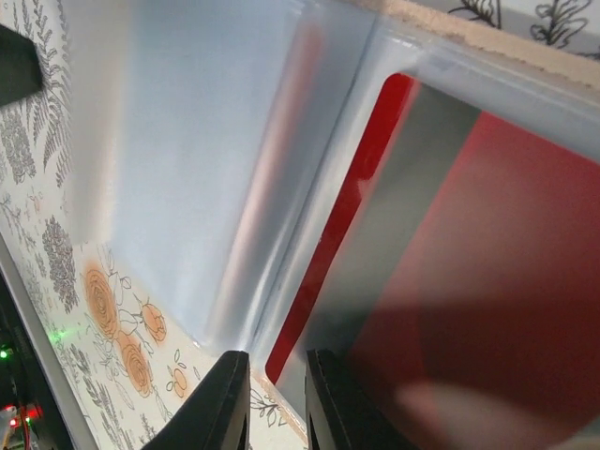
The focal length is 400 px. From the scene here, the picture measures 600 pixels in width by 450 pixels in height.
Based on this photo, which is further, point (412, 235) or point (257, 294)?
point (257, 294)

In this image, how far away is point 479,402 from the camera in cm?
7.2

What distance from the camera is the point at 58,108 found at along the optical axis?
19.3 centimetres

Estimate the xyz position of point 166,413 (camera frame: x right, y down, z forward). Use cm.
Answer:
(-5.9, 8.4, 17.4)

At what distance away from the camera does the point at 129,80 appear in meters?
0.142

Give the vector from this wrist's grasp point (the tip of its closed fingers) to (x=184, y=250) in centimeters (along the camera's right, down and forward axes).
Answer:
(-3.5, -2.6, 3.8)

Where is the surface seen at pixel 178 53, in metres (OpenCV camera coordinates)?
(-0.036, -0.051, 0.119)

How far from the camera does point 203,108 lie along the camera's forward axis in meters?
0.114

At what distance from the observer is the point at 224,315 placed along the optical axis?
0.396 feet

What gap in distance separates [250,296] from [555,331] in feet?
0.236

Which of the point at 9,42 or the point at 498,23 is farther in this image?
the point at 9,42

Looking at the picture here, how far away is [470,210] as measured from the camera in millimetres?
67

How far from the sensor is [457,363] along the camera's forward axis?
0.241 ft

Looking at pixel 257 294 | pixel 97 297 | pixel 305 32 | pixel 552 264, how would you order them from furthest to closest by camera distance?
pixel 97 297 > pixel 257 294 > pixel 305 32 > pixel 552 264

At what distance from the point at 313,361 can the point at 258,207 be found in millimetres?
40

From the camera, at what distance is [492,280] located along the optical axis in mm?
67

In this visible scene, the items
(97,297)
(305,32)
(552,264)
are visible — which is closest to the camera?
(552,264)

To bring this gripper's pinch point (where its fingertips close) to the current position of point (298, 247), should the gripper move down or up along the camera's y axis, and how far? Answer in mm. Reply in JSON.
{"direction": "up", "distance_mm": 30}

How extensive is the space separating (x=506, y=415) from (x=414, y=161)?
46mm

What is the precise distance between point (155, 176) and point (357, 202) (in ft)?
0.283

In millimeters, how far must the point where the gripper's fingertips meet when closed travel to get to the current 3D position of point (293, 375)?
12

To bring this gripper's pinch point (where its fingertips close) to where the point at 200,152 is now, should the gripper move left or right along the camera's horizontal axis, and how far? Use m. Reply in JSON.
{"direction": "left", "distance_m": 0.026}

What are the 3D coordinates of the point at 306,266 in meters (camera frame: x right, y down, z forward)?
(0.001, 0.010, 0.095)

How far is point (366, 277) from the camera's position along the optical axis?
0.274 feet

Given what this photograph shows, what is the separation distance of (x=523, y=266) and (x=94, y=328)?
0.724 feet

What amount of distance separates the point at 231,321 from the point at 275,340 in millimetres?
18

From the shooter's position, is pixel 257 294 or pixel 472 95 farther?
pixel 257 294
